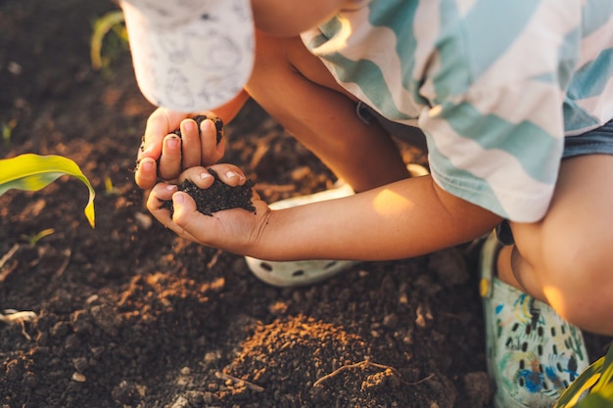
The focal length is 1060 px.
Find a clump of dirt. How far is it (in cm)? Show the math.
Position in the image: (216, 196)
Edges: (162, 204), (253, 195)
Size in the image = sqrt((253 - 162)^2 + (204 - 195)^2) = 91 px
Real size: about 6.6 cm
Distance = focal length * real size / size in the image = 1060 * 6.6 / 91 = 76.9 cm
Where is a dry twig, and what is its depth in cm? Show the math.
Position in the image: (362, 367)
Edges: (313, 383), (433, 374)
Size in the image = sqrt((433 - 313)^2 + (383 - 374)^2) = 120 px
Real size: about 8.8 cm
Distance = focal length * real size / size in the image = 1060 * 8.8 / 120 = 77.7 cm
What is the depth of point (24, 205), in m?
0.913
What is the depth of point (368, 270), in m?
0.865
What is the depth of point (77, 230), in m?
0.889
